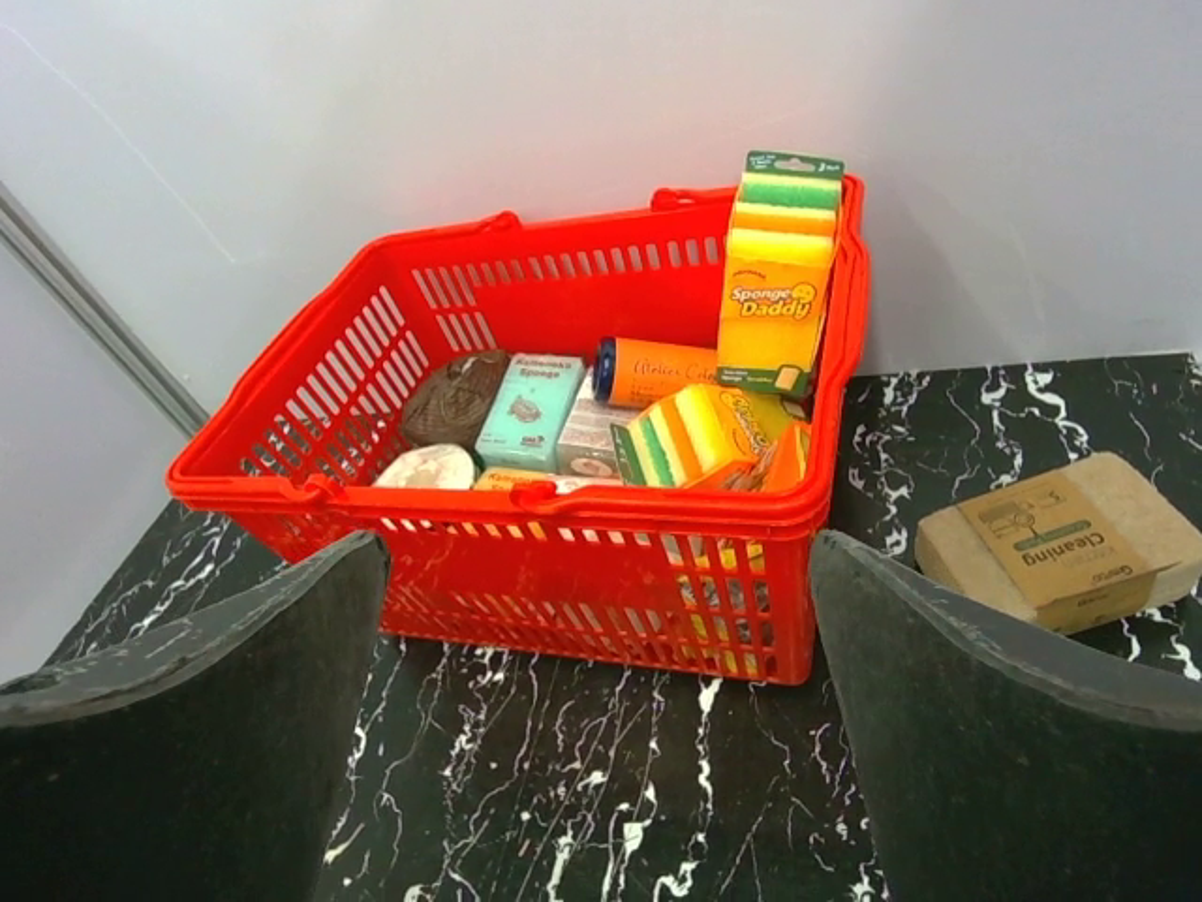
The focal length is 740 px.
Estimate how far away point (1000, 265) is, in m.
0.611
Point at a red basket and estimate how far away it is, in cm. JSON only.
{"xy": [652, 577], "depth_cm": 43.5}
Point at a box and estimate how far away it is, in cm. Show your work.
Location: (1071, 549)
Edges: (1034, 478), (1087, 627)
Apparent size = √((1087 − 1034)² + (627 − 478)²) = 158 px
True size ≈ 10.6 cm
Depth = focal length × true size / apparent size = 740 × 10.6 / 158 = 49.6 cm
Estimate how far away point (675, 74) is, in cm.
54.7
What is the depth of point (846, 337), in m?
0.401
